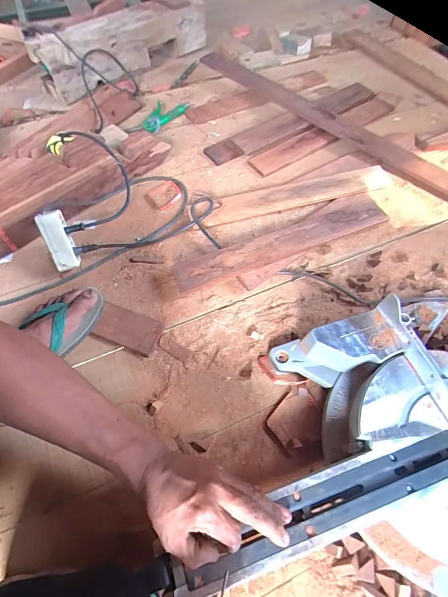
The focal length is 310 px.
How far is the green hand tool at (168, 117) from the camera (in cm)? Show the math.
Edge pixels: (146, 131), (187, 103)
Actual span across the line of sight: about 14.0 cm
Apparent span = sqrt((187 - 146)^2 + (131 - 103)^2) = 50 px
Depth = focal length * actual span / apparent span = 310 * 14.0 / 50 = 86.8 cm
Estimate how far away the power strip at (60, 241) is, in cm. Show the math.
Edge pixels: (45, 212), (70, 269)
Actual span across the line of sight: about 11.9 cm
Apparent span = sqrt((70 - 45)^2 + (269 - 212)^2) = 62 px
Depth = focal length * actual span / apparent span = 310 * 11.9 / 62 = 59.5 cm
